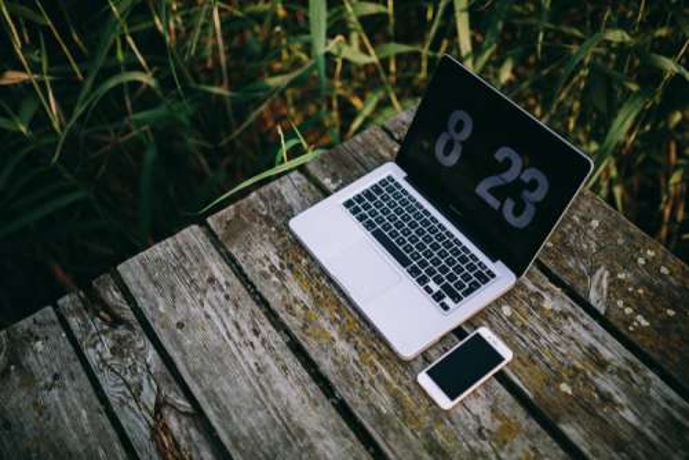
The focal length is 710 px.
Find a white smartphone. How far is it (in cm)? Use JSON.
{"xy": [465, 368], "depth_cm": 106.0}
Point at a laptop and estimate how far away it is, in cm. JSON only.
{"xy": [447, 212], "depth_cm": 118.1}
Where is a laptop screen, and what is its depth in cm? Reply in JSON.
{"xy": [491, 164], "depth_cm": 110.1}
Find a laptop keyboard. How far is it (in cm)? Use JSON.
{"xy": [419, 243], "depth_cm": 115.4}
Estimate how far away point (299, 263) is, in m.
1.168
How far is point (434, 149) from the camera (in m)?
1.174
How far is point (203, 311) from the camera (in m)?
1.125
